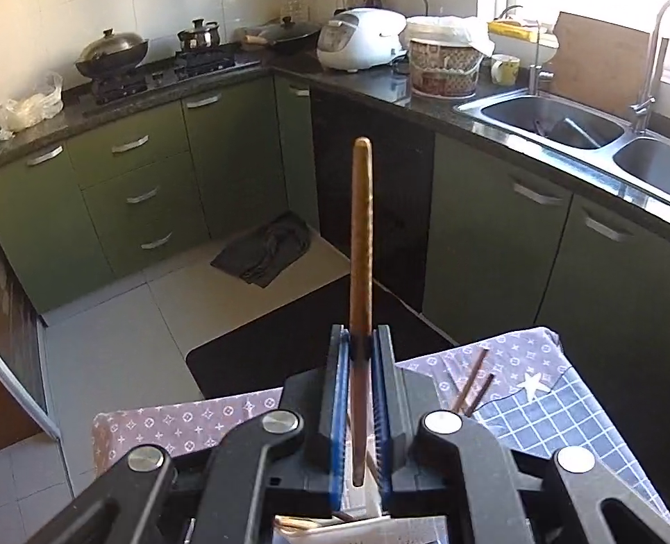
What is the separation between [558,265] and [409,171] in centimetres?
50.7

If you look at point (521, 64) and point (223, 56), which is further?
point (223, 56)

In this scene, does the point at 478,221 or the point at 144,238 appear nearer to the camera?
the point at 478,221

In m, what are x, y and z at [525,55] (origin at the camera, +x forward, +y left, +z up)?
(1.180, -0.630, 0.711)

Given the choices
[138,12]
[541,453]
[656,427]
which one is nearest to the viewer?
[541,453]

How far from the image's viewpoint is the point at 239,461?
7.2 centimetres

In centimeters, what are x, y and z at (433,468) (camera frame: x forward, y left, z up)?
(7.5, -1.8, -3.8)

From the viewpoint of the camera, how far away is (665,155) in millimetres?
849

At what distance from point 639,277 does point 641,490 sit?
494mm

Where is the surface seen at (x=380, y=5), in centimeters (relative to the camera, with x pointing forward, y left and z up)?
(160.6, -19.1, 116.7)

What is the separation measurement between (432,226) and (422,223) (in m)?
0.046

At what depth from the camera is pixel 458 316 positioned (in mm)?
1292

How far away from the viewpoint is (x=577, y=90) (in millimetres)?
1071

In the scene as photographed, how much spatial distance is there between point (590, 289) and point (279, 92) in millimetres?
1379

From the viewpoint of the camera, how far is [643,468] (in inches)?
32.01

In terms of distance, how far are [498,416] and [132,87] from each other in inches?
65.83

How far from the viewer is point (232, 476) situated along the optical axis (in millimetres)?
68

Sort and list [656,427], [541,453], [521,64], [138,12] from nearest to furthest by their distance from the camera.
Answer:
[541,453]
[656,427]
[521,64]
[138,12]

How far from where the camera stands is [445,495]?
0.071 metres

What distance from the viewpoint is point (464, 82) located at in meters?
1.066

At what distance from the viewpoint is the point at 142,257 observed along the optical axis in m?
1.720

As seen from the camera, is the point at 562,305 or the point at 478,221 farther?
the point at 478,221

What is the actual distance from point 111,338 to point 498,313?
1436mm
